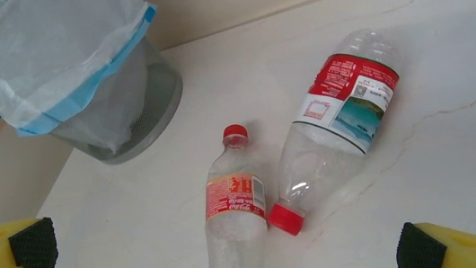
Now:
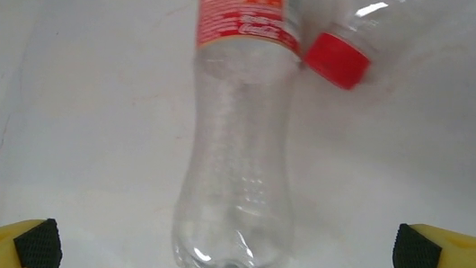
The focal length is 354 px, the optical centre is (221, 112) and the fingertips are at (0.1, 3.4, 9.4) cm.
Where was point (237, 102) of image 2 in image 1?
[232, 251]
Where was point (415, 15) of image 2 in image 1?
[322, 188]
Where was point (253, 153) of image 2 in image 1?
out of view
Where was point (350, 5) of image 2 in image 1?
[287, 186]
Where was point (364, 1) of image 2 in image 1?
[293, 183]
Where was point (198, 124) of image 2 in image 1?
out of view
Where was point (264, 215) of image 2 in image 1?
out of view
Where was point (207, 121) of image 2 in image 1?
[215, 266]
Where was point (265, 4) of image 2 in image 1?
[242, 192]
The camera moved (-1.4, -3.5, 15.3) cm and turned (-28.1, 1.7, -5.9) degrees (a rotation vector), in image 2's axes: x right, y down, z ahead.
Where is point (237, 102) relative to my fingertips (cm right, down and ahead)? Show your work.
Same point in image 1: (232, 251)
Lens distortion: small
Corrected for the turn = (232, 251) rotated by (28.1, -1.7, 5.9) degrees = (216, 71)
Disparity in y = 71 - 102 = -31 px
Pixels from centre = 71 - 112 = -41 px
Depth = (focal length × move down - pixels from centre × move ahead) / disparity = (354 × (-3.5) - (-41) × 15.3) / (-31) = (-1239 - (-627.3)) / (-31) = -611.7 / (-31) = 19.7 cm
Right of the camera = (x - centre x) × depth / focal length = (237 - 221) × 19.7 / 354 = 0.9 cm
Down from the camera = (y - centre y) × depth / focal length = (102 - 112) × 19.7 / 354 = -0.6 cm
From the fingertips = (right, down, depth) - fingertips = (0.9, -0.6, 19.7) - (0.1, 3.4, 9.4) = (0.8, -4.0, 10.3) cm
Would the fingertips close on that exact spot? no
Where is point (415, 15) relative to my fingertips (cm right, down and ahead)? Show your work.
Same point in image 1: (322, 188)
Lens distortion: small
Corrected for the turn = (322, 188) rotated by (28.1, -1.7, 5.9) degrees = (312, 21)
Disparity in x = 312 - 415 = -103 px
Pixels from centre = 312 - 221 = 91 px
Depth = (focal length × move right - pixels from centre × move ahead) / disparity = (354 × (-1.4) - 91 × 15.3) / (-103) = (-495.6 - 1392.3) / (-103) = -1887.9 / (-103) = 18.3 cm
Right of the camera = (x - centre x) × depth / focal length = (415 - 221) × 18.3 / 354 = 10.0 cm
Down from the camera = (y - centre y) × depth / focal length = (15 - 112) × 18.3 / 354 = -5.0 cm
From the fingertips = (right, down, depth) - fingertips = (10.0, -5.0, 18.3) - (0.1, 3.4, 9.4) = (9.9, -8.4, 8.9) cm
Would the fingertips close on that exact spot? no
